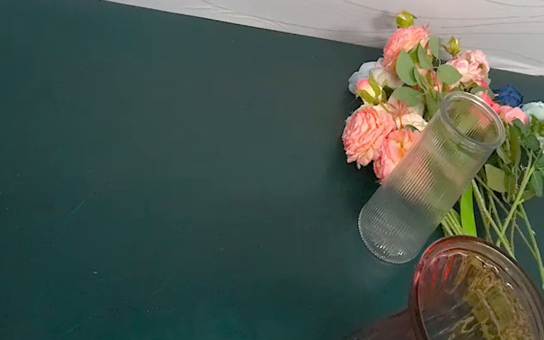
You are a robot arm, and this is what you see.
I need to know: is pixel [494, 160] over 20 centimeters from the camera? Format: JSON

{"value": true}

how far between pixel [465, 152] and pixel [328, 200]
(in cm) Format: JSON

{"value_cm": 20.1}

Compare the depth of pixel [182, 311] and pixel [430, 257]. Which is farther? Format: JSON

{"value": "pixel [182, 311]"}

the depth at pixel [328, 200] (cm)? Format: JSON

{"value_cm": 51.3}

